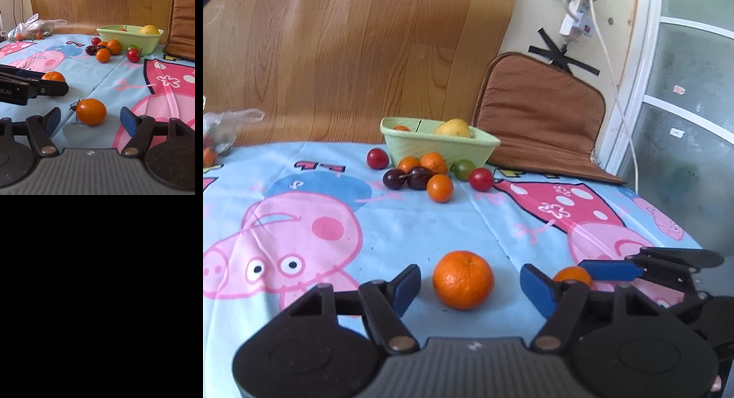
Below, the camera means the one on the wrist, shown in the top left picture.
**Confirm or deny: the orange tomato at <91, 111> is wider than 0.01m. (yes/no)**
Yes.

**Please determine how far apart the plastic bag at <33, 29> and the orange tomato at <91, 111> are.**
Straight line: 0.550m.

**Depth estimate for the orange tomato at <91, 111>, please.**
It's 0.133m away.

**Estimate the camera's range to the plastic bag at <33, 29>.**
0.555m, roughly.

